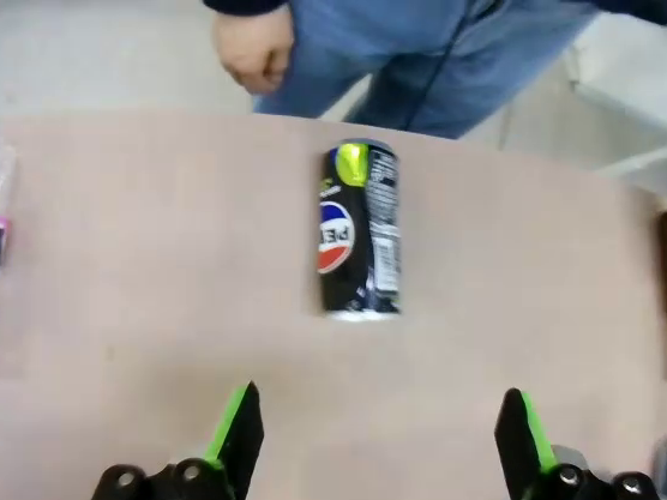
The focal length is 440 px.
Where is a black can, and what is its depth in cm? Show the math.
Pixel: (358, 252)
Edge pixels: (359, 140), (359, 319)
Apparent size = 319 − 140 = 179 px
Physical size ≈ 11.1 cm
Distance = focal length × physical size / apparent size = 440 × 11.1 / 179 = 27.3 cm
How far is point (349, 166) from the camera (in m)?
0.262
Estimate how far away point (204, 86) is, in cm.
114.0
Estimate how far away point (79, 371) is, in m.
0.248
